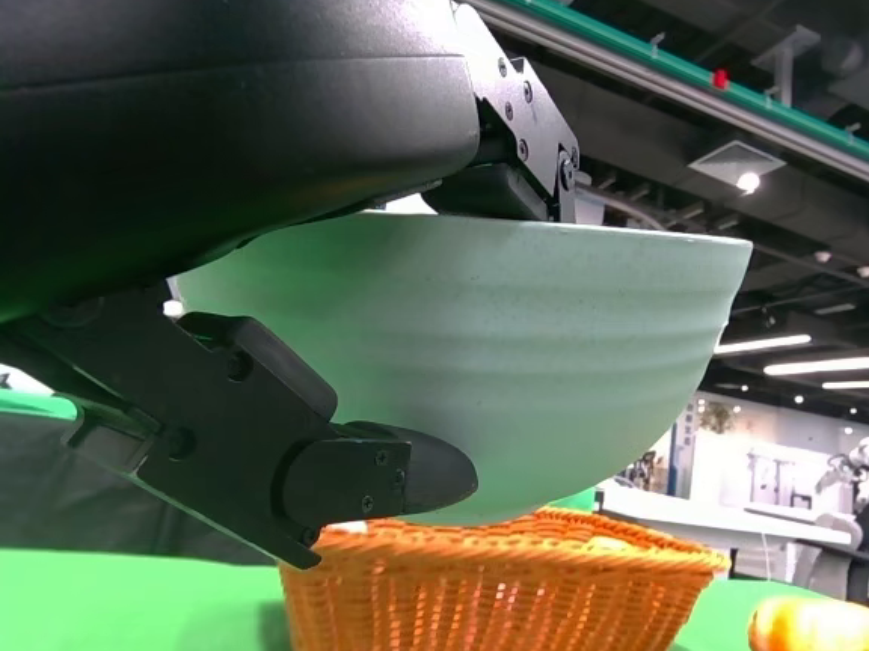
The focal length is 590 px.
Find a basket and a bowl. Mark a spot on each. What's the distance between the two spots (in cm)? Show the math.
Basket: at (498, 600), depth: about 32.3 cm
Bowl: at (498, 368), depth: about 11.6 cm
Offset across the image: about 14.4 cm
Depth offset = 32.3 - 11.6 = 20.7 cm
Total distance = sqrt(offset across the image^2 + depth offset^2) = sqrt(14.4^2 + 20.7^2) = 25.2 cm
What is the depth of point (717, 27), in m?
3.778
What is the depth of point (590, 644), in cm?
34.8
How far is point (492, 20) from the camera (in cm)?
340.3
